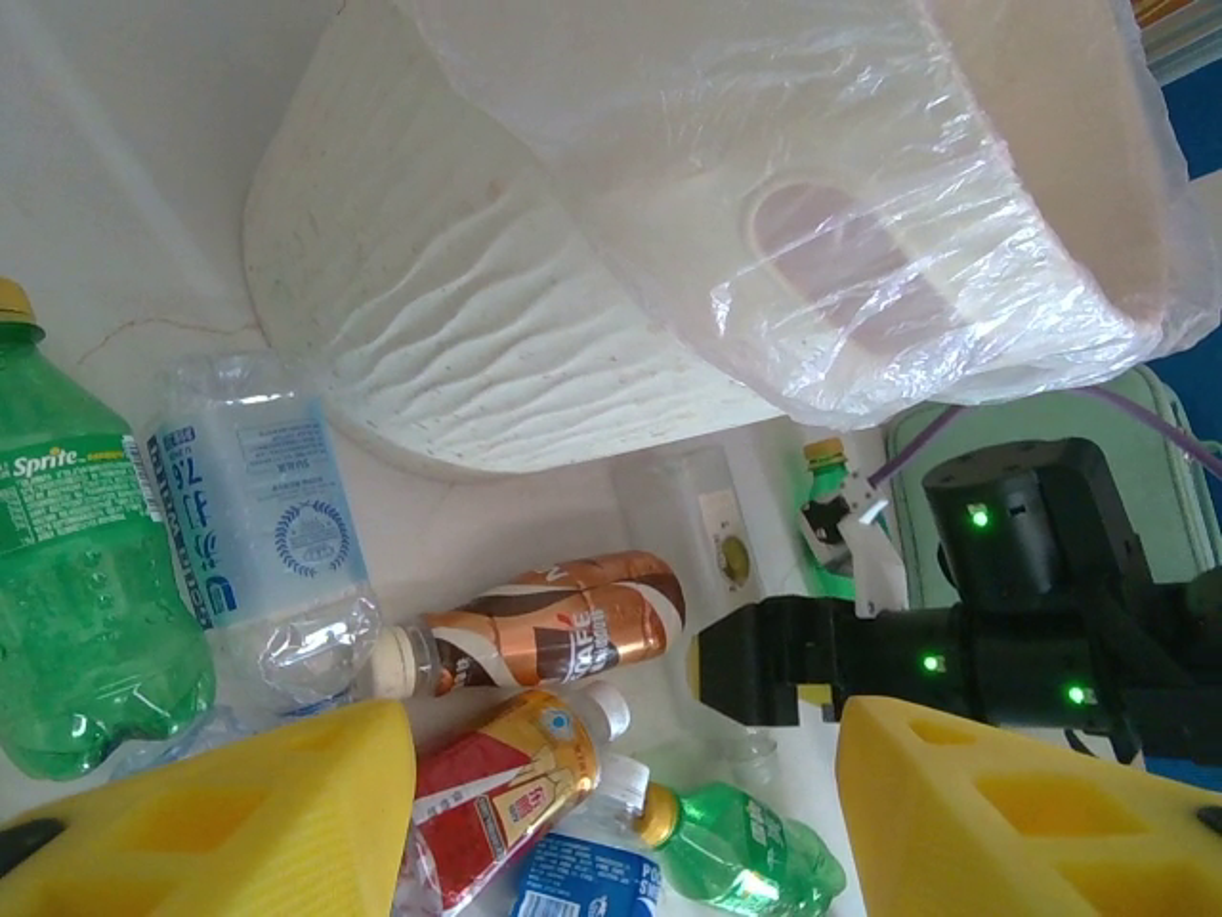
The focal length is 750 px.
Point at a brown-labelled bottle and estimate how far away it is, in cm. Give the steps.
Position in the image: (579, 619)
Edge pixels: (513, 581), (538, 685)
Span in pixels = √((538 − 513)² + (685 − 581)²) = 107 px
Actual span ≈ 5.0 cm
Distance = focal length × actual span ÷ span in pixels = 750 × 5.0 ÷ 107 = 35.0 cm
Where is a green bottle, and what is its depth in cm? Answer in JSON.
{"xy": [736, 858], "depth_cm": 38.9}
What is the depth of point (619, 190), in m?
0.177
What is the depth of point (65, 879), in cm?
5.8
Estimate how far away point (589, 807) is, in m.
0.355
